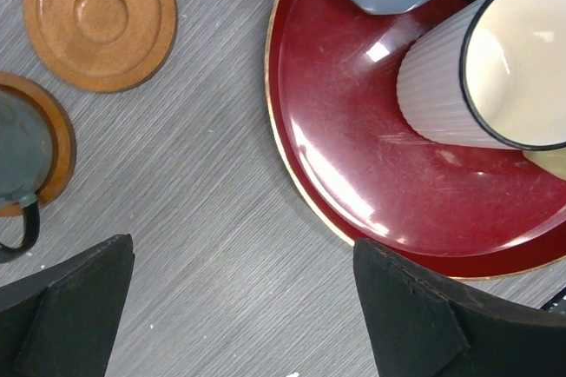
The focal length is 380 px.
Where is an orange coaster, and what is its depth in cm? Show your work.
Position in the image: (101, 29)
Endpoints: (29, 39), (173, 39)
Size in pixels = 173 − 29 = 144 px
Physical size ≈ 10.4 cm
Distance = focal length × physical size ÷ size in pixels = 380 × 10.4 ÷ 144 = 27.4 cm
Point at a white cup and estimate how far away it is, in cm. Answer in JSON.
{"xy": [507, 77], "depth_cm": 26.1}
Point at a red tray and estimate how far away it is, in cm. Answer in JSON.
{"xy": [461, 206], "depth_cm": 29.1}
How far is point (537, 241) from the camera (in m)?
0.289
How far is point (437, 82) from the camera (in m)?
0.208
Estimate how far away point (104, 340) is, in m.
0.121
